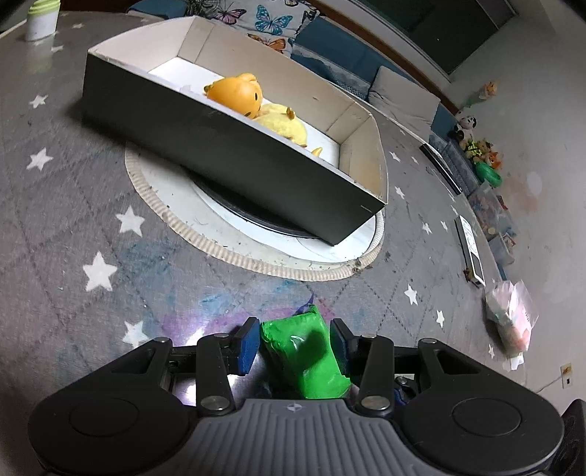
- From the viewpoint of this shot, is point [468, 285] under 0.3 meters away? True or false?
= False.
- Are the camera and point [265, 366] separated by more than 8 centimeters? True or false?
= True.
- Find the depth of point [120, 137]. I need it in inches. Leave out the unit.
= 7.6
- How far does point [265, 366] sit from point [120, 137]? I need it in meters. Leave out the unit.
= 0.218
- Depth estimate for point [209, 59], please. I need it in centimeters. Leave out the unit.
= 29.4
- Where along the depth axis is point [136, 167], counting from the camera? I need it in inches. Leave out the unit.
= 7.4
